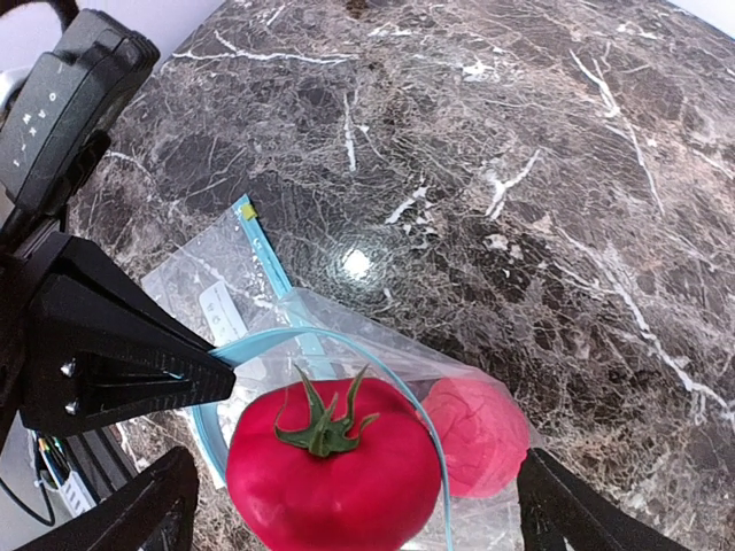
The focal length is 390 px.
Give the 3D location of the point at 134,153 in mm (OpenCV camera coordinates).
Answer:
(-260, -144, 396)

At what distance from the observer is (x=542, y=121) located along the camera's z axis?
26.8cm

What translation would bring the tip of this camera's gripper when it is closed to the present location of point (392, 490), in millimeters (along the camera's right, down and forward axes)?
(10, 14, 15)

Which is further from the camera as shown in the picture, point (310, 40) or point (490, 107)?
point (310, 40)

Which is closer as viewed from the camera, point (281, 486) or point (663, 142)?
point (281, 486)

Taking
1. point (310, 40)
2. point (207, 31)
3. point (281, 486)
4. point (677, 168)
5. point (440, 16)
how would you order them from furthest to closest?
point (207, 31) → point (310, 40) → point (440, 16) → point (677, 168) → point (281, 486)

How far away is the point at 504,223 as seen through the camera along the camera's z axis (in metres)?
0.256

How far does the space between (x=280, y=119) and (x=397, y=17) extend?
0.164m

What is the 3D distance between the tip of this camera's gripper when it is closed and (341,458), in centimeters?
2.0

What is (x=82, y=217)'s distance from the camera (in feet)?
1.303

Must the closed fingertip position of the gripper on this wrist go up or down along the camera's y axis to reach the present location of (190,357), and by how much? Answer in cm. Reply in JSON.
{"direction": "up", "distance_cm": 2.4}

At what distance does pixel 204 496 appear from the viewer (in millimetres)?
260

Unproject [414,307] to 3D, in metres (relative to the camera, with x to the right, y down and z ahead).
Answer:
(0.038, 0.020, 0.258)

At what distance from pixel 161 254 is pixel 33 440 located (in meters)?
0.294

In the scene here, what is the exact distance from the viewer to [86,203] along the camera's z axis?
40.2 cm

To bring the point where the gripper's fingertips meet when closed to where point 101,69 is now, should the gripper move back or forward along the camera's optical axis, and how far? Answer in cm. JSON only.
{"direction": "back", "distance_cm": 2.7}

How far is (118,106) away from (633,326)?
287mm

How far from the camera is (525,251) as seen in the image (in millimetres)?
247

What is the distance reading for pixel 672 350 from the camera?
199 millimetres

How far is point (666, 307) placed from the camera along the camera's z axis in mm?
208

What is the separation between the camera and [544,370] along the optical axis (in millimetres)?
223

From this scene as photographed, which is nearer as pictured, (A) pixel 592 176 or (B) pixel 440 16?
(A) pixel 592 176

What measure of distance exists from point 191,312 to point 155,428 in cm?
10.6

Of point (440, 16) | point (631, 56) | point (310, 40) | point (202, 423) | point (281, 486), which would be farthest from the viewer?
point (310, 40)

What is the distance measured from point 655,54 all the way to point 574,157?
16.7 centimetres

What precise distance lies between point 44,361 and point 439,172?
0.871ft

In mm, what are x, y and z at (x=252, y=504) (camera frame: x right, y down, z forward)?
(-33, 72, 107)
